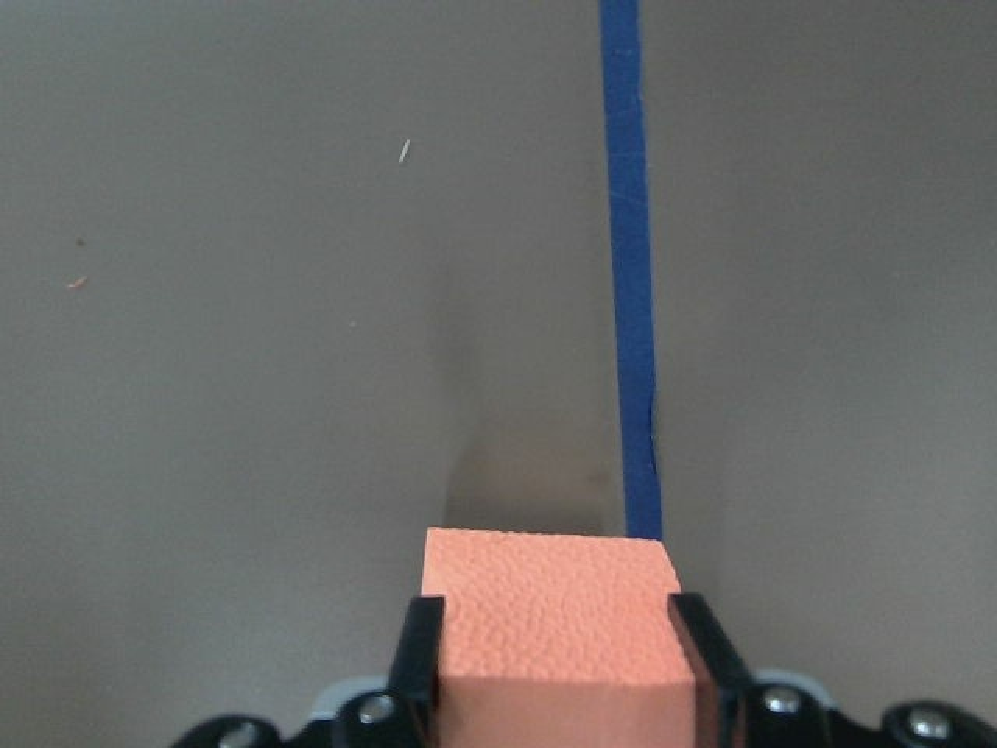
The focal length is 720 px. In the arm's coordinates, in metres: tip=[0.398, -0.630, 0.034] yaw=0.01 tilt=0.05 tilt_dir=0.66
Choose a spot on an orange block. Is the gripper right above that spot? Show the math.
Orange block: pixel (556, 631)
Going straight down, the gripper lands at: (555, 637)
Error right in the picture: about -0.002 m
Error up in the picture: about 0.010 m
Picture right, in the arm's axes = (cos(yaw), sin(yaw)) = (cos(0.01), sin(0.01)) = (1.000, 0.010)
Picture up, in the arm's axes = (-sin(yaw), cos(yaw)) = (-0.010, 1.000)
Move = error right * picture right + error up * picture up = -0.002 * (1.000, 0.010) + 0.010 * (-0.010, 1.000) = (-0.002, 0.010) m
New position = tip + move = (0.398, -0.630) + (-0.002, 0.010) = (0.396, -0.620) m
Length of the move = sqrt((-0.002)^2 + 0.010^2) = 0.010 m
Lined up (within 0.02 m)? 0.010 < 0.02, so yes
